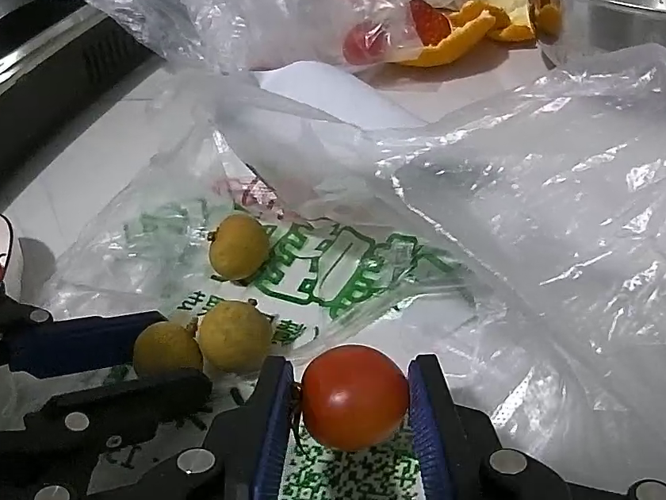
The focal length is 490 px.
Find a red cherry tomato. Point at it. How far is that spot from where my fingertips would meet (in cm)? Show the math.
Where the fingertips would meet: pixel (352, 374), depth ≈ 12.9 cm
Red cherry tomato: pixel (354, 395), depth ≈ 11.2 cm
Forward = object depth - fingertip depth = 11.2 - 12.9 = -1.7 cm
Right of the fingertips ≈ 0.0 cm
Down from the fingertips ≈ 0.0 cm
Distance = √(forward² + right² + down²) = √((-1.7)² + 0.0² + 0.0²) = 1.7 cm
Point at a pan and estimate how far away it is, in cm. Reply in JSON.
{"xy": [14, 46], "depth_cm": 35.4}
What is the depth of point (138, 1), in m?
0.35
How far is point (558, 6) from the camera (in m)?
0.23
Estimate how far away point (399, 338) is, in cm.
16.4
